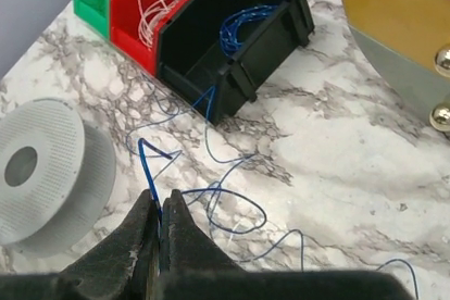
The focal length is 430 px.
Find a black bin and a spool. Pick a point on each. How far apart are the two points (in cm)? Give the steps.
Black bin: at (194, 63), depth ≈ 55.8 cm
Spool: at (41, 195), depth ≈ 49.0 cm
Gap across the image ≈ 24.1 cm
Depth gap = 55.8 − 49.0 = 6.8 cm
Total distance = √(gap across the image² + depth gap²) = √(24.1² + 6.8²) = 25.0 cm
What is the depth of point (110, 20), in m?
0.593
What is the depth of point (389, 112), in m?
0.421
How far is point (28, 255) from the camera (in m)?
0.548
